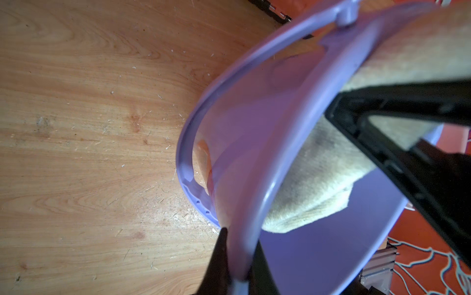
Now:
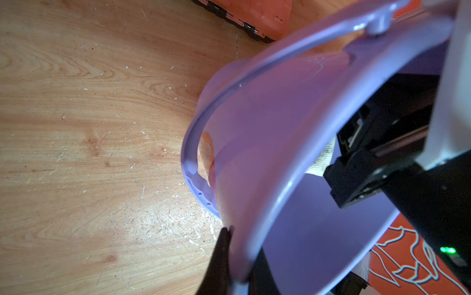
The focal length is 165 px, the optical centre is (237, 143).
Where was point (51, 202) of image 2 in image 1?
[93, 171]
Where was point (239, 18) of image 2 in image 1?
[281, 11]
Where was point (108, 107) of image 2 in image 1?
[152, 87]
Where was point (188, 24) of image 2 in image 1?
[231, 14]
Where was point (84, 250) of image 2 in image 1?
[117, 223]
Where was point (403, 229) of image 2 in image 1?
[433, 251]
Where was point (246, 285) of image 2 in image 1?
on the gripper
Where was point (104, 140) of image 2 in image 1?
[145, 118]
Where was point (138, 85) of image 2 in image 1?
[180, 69]
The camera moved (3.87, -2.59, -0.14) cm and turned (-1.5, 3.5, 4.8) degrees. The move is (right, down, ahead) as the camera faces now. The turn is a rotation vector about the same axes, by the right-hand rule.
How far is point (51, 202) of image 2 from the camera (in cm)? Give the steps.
Match in image 1: (93, 171)
Lens distortion: small
Without the rotation = (93, 171) rotated by (1.5, -3.5, -4.8) degrees = (78, 181)
Shift in x = 78 − 51 = 27 px
Pixels from centre = 78 − 237 = -159 px
Depth = (focal length × move right − pixels from centre × move ahead) ÷ shift = (165 × 3.87 − (-159) × (-0.14)) ÷ 27 = (638.55 − 22.26) ÷ 27 = 616.29 ÷ 27 = 22.8 cm
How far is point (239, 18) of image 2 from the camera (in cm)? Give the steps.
Match in image 1: (281, 11)
Lens distortion: small, but non-square pixels can throw off triangulation
Depth ≈ 28.7 cm
